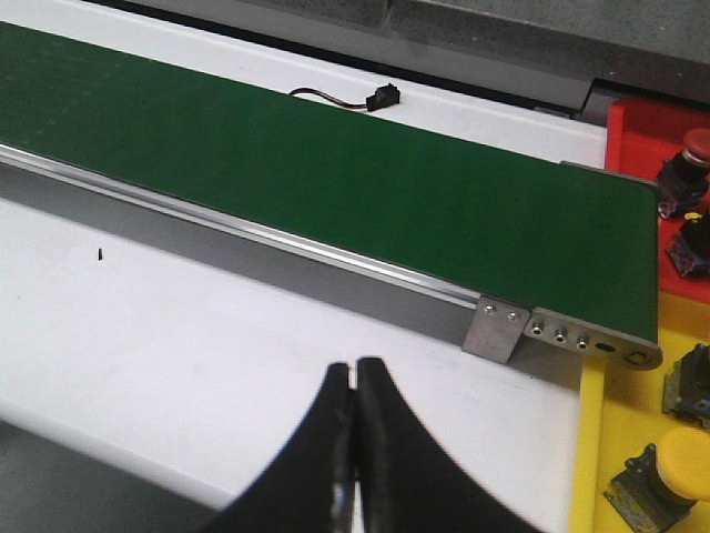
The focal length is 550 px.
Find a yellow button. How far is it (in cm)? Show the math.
Pixel: (683, 446)
Edge pixels: (683, 428), (683, 496)
Span in pixels = 496 - 428 = 68 px
Physical span: about 3.5 cm
Depth = focal length * physical span / span in pixels = 550 * 3.5 / 68 = 28.3 cm
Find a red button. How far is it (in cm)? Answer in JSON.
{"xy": [696, 141], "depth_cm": 45.3}
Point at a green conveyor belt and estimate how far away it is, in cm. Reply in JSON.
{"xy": [526, 230], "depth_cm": 39.2}
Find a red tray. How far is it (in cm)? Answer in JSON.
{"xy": [647, 130], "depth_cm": 57.2}
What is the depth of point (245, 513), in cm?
6.4
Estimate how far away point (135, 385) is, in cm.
38.2
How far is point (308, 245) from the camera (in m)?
0.381
